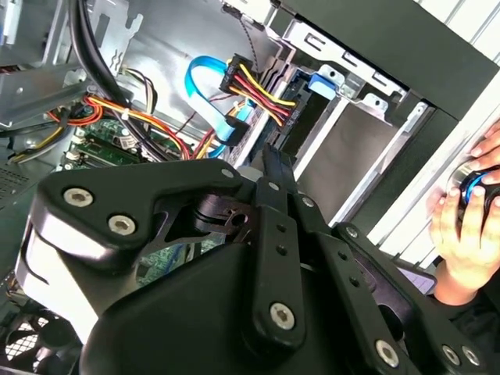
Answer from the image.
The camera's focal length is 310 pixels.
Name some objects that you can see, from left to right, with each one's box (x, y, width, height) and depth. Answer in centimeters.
black computer fan: [0, 308, 81, 67]; 31.4 cm
green circuit board: [62, 119, 118, 51]; 33.7 cm
green circuit board: [138, 246, 48, 41]; 41.4 cm

